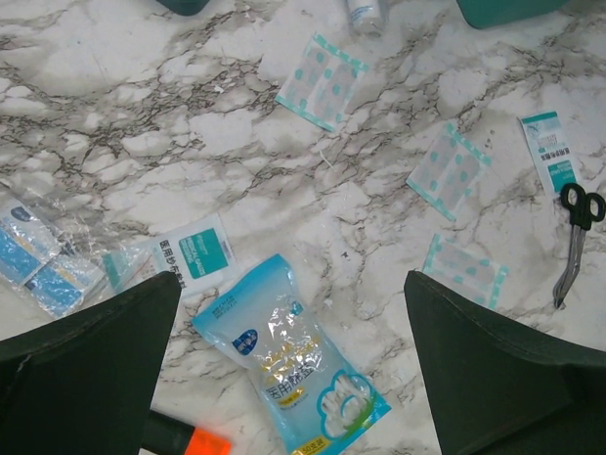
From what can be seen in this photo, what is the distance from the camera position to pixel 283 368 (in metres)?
0.302

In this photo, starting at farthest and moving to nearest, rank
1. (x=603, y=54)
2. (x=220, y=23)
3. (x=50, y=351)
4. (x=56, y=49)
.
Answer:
(x=603, y=54), (x=220, y=23), (x=56, y=49), (x=50, y=351)

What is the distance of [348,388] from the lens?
323 millimetres

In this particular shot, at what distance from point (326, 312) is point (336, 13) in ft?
1.017

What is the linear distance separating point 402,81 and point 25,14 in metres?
0.355

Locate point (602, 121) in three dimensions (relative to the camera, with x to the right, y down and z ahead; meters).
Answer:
(0.370, -0.131, 0.464)

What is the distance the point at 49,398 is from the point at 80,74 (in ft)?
1.123

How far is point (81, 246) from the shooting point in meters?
0.312

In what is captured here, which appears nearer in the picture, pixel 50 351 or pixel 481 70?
pixel 50 351

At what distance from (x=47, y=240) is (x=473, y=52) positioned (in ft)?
1.539

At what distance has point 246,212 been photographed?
1.141ft

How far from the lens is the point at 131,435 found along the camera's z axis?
11.0 centimetres

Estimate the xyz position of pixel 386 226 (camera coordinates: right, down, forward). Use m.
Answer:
(0.082, -0.001, 0.375)

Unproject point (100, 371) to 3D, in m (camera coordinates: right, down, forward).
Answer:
(-0.050, 0.035, 0.093)

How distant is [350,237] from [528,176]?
227 mm

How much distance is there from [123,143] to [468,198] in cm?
34.1

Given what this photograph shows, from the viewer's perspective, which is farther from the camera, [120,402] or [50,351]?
[120,402]

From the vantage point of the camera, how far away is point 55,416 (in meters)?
0.077

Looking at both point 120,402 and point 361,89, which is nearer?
point 120,402

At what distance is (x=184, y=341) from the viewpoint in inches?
12.50

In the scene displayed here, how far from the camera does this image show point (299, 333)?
0.314 metres

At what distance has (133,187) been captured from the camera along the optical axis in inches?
13.00

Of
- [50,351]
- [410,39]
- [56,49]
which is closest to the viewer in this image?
[50,351]
